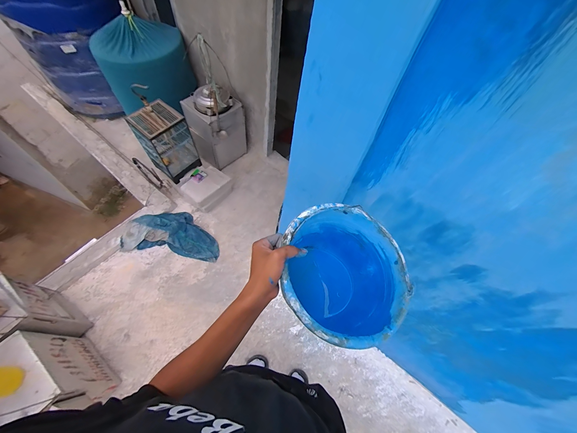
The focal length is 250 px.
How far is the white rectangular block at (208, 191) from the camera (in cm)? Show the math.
Opposite edges: (189, 202), (220, 171)
True size ≈ 32.1 cm
Size in the image = √((220 - 189)² + (202 - 171)²) = 44 px
Distance = focal length · true size / size in the image = 250 · 32.1 / 44 = 182.4 cm
